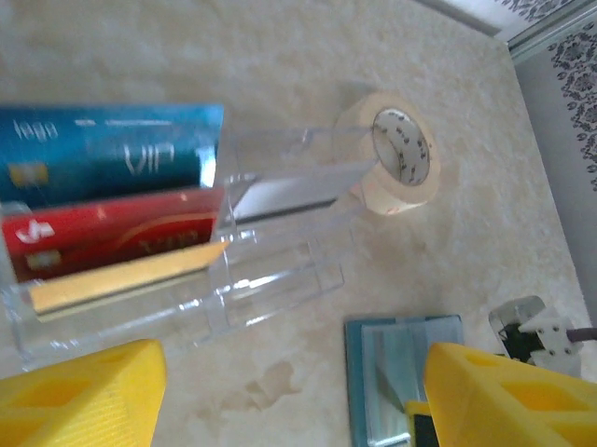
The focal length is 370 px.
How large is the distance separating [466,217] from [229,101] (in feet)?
1.052

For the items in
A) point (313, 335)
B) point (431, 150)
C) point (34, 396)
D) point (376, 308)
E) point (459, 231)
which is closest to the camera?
point (34, 396)

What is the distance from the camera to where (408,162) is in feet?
1.284

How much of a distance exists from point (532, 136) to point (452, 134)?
25.5cm

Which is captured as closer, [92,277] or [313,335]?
[92,277]

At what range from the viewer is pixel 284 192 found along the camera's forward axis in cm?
19.8

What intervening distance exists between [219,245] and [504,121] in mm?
567

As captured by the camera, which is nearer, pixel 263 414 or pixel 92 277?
pixel 92 277

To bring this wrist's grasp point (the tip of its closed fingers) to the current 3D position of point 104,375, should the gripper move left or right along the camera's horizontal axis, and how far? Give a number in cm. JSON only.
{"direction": "left", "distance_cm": 3.7}

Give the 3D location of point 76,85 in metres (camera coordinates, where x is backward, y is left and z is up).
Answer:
(-0.234, 0.139, 0.091)

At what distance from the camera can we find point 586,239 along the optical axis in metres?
0.638

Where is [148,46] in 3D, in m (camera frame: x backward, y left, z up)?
(-0.269, 0.106, 0.133)

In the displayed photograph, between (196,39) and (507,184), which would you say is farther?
(507,184)

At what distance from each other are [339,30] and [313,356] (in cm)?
33.7

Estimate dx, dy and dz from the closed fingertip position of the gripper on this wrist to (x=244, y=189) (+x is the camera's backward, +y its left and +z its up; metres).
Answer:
(-0.081, 0.023, 0.052)

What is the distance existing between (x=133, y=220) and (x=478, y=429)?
13.8cm

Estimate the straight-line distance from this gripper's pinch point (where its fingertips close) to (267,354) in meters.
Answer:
0.180

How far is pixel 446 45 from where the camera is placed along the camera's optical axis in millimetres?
530

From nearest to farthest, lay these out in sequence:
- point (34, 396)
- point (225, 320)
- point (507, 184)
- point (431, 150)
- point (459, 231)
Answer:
point (34, 396)
point (225, 320)
point (431, 150)
point (459, 231)
point (507, 184)

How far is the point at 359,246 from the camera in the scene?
33.9cm

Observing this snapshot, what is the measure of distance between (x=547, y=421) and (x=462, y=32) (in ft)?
2.152

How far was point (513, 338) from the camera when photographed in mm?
248

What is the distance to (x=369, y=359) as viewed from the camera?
302 mm

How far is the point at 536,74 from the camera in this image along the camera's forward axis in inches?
27.24

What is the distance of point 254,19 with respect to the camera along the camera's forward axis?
0.333 metres

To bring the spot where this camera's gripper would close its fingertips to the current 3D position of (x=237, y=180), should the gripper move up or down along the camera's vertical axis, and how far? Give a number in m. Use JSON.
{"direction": "up", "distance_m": 0.056}

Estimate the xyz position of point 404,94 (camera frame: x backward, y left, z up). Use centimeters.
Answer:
(-43.8, -13.4, 15.9)
